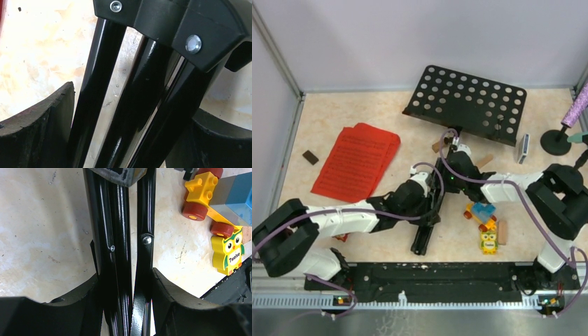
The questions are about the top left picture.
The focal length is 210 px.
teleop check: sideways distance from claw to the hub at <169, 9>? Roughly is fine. Right: 2 centimeters
